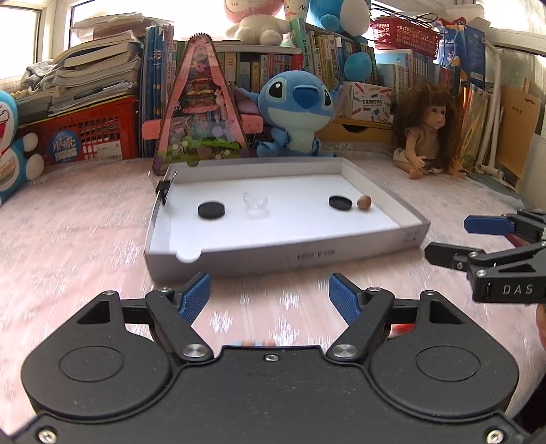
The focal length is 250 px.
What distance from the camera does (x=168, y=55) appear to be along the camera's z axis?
1.333 feet

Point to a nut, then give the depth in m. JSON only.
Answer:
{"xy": [364, 202], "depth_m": 0.334}

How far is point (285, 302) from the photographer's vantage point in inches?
7.73

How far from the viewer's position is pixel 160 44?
38.7 centimetres

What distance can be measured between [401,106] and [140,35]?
60.7cm

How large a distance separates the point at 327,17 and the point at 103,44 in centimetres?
49.5

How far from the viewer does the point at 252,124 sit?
452 millimetres

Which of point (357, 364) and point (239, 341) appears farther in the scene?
point (239, 341)

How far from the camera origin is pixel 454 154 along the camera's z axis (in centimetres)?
51.0

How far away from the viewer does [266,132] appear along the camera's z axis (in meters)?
0.472

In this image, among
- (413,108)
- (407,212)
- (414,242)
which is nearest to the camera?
(414,242)

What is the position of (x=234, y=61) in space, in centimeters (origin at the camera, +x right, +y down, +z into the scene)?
(-8.0, -33.2, 47.6)

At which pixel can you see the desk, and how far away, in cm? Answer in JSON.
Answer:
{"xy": [85, 239], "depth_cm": 23.7}

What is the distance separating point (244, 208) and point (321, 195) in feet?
0.393

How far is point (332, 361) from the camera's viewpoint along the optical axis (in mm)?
57

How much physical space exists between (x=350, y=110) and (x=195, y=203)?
1.442 feet

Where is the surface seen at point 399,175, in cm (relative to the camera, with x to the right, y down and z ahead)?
(27.0, -8.4, 48.6)

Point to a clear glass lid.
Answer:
(255, 205)

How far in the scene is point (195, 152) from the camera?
0.427m

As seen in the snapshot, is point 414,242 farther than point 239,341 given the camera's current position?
Yes
